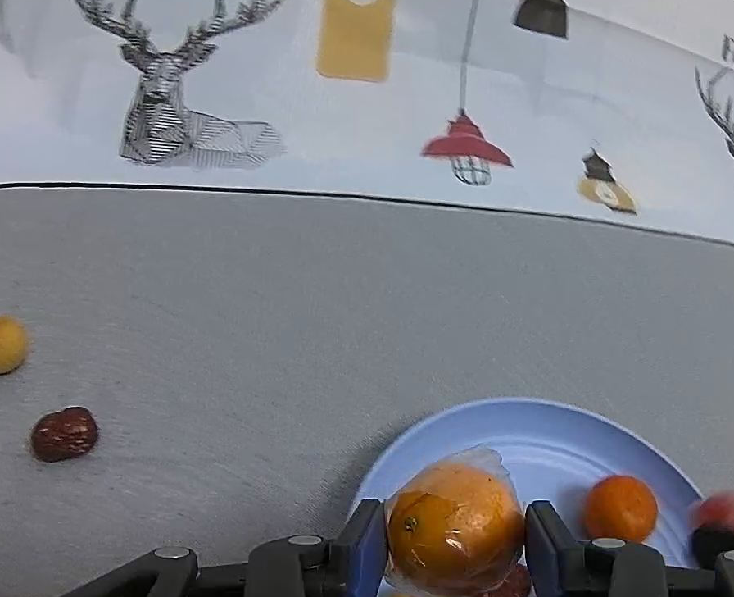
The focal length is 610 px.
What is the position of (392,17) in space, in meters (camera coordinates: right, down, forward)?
(0.015, -0.242, 0.487)

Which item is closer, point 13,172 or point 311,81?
point 13,172

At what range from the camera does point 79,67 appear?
1.438 ft

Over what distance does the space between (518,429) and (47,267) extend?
0.929 feet

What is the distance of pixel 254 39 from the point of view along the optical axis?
1.530ft

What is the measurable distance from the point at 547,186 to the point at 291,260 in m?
0.250

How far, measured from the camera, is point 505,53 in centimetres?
51.2

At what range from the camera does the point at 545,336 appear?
376mm

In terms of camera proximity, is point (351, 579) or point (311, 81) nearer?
point (351, 579)

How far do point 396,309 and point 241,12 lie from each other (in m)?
0.292

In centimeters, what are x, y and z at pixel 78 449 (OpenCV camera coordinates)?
(-13.1, 6.2, 24.4)

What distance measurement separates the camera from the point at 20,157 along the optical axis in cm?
39.1

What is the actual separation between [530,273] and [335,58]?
9.48 inches

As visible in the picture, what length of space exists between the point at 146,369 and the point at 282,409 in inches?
2.90

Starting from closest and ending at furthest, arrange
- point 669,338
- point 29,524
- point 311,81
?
1. point 29,524
2. point 669,338
3. point 311,81

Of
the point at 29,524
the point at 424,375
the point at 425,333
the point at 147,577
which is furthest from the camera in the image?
the point at 425,333

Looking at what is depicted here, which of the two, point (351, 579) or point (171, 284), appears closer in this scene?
point (351, 579)

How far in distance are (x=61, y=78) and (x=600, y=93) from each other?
487mm

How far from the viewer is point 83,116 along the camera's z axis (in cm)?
42.8

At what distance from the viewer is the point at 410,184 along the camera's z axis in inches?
18.23

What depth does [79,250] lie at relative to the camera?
1.132ft

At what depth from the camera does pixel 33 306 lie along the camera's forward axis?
0.306 metres

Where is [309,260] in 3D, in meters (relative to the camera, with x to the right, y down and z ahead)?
(-0.036, -0.024, 0.381)
